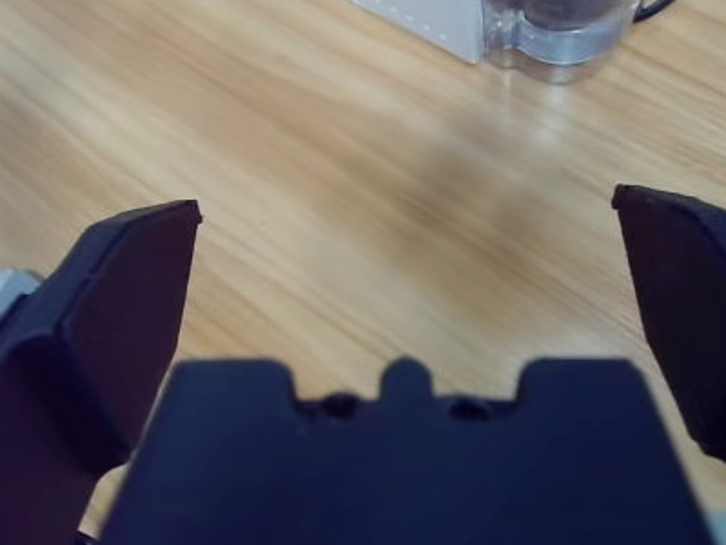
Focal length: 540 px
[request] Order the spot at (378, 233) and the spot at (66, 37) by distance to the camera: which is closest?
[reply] The nearer to the camera, of the spot at (378, 233) and the spot at (66, 37), is the spot at (378, 233).
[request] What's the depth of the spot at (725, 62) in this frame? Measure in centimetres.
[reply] The spot at (725, 62) lies at roughly 28.5 cm from the camera.
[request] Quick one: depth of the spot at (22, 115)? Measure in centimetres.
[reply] Measured from the camera, the spot at (22, 115) is 40.2 cm away.
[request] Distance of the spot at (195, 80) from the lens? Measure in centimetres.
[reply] The image puts the spot at (195, 80) at a depth of 36.9 cm.
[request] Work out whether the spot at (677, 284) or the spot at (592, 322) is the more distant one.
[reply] Of the spot at (677, 284) and the spot at (592, 322), the one sitting further away is the spot at (592, 322).
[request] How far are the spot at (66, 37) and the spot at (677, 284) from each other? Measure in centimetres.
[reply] The distance of the spot at (66, 37) from the spot at (677, 284) is about 44.4 cm.
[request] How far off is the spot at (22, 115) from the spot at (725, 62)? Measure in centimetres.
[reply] From the spot at (725, 62) to the spot at (22, 115) it is 46.8 cm.
